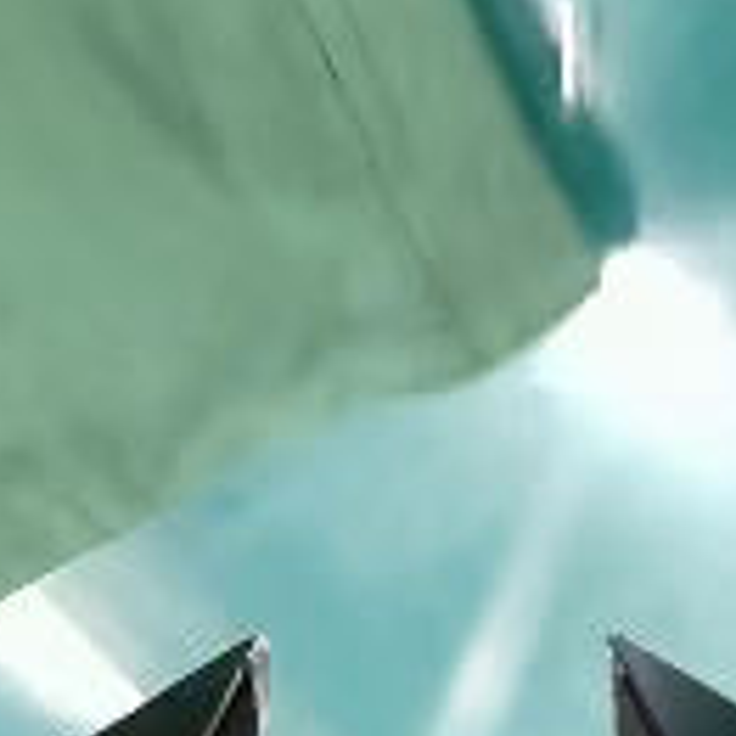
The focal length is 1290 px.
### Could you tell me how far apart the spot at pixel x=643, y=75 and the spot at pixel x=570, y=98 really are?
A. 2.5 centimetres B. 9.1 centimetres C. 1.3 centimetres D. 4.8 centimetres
C. 1.3 centimetres

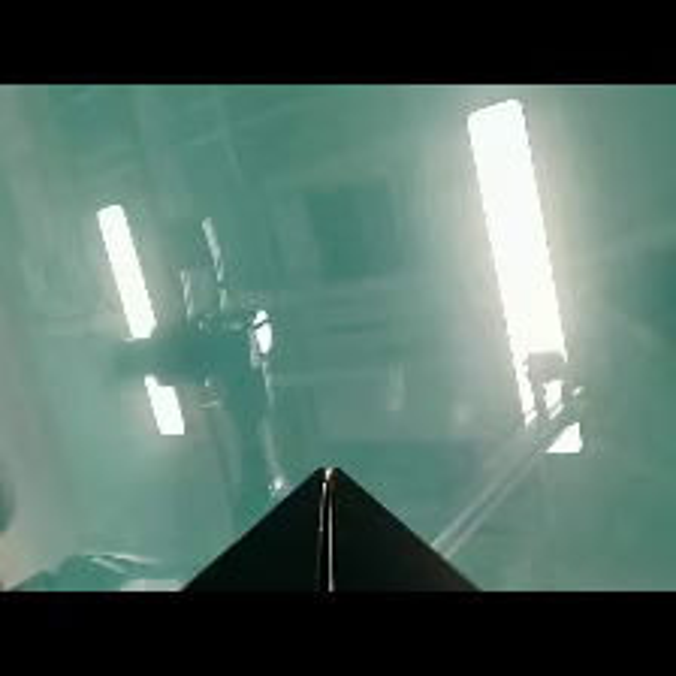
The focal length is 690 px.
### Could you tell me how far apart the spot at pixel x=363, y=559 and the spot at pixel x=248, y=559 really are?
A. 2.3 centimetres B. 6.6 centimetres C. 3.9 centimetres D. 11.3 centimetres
A. 2.3 centimetres

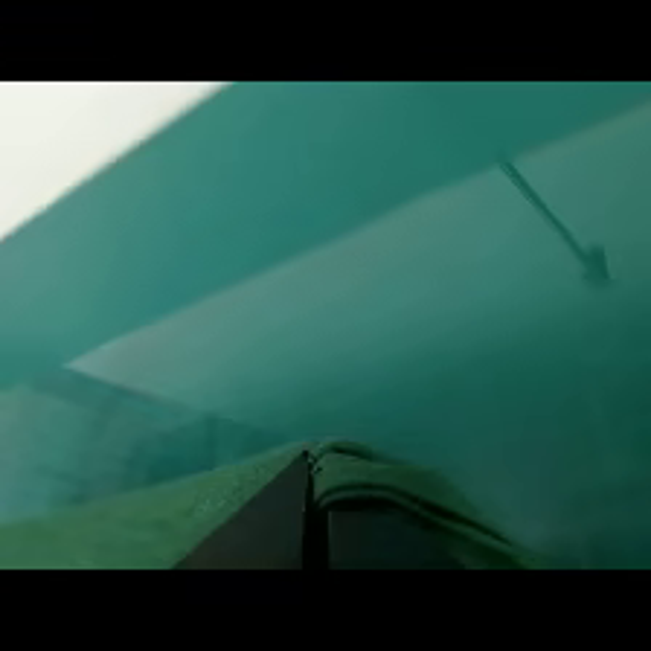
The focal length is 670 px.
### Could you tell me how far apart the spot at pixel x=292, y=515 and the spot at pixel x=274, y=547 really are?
1.7 centimetres

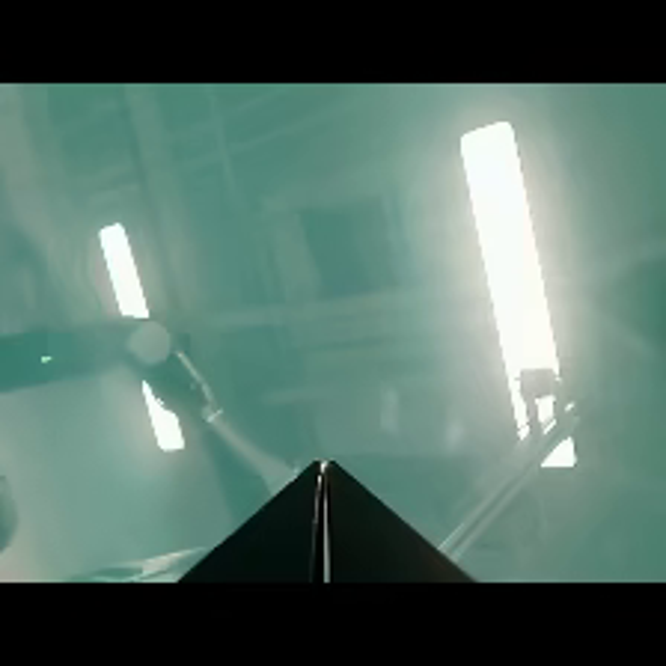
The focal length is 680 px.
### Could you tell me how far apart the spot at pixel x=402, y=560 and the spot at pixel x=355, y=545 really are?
1.2 centimetres

